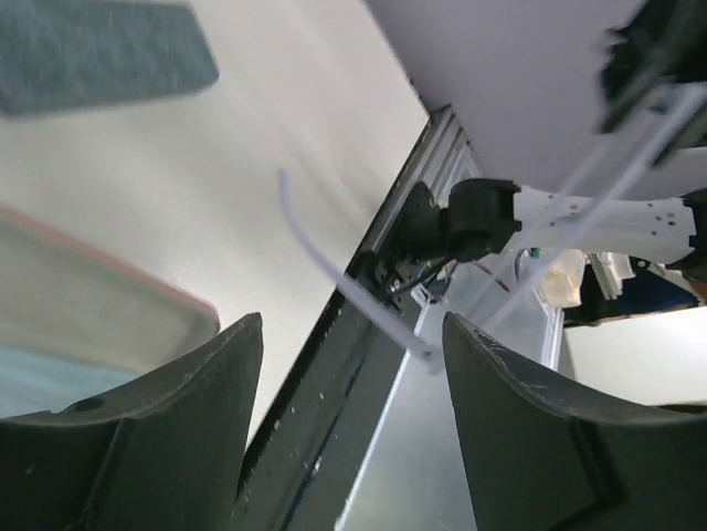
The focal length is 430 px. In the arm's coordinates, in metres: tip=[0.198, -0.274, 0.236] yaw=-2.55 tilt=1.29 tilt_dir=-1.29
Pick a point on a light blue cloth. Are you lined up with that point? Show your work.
Light blue cloth: at (38, 382)
Going straight down, the gripper lands at: (125, 354)
Error right in the picture ≈ -0.049 m
Error up in the picture ≈ -0.019 m
Picture right, in the arm's axes = (cos(yaw), sin(yaw)) = (cos(-2.55), sin(-2.55)) = (-0.830, -0.558)
Picture up, in the arm's axes = (-sin(yaw), cos(yaw)) = (0.558, -0.830)
Move = error right × picture right + error up × picture up = -0.049 × (-0.830, -0.558) + (-0.019) × (0.558, -0.830) = (0.030, 0.043) m
New position = tip + move = (0.198, -0.274) + (0.030, 0.043) = (0.228, -0.231) m
Distance to move = √(0.030² + 0.043²) = 0.052 m
Lined up (within 0.02 m)? 0.052 ≥ 0.02, so no
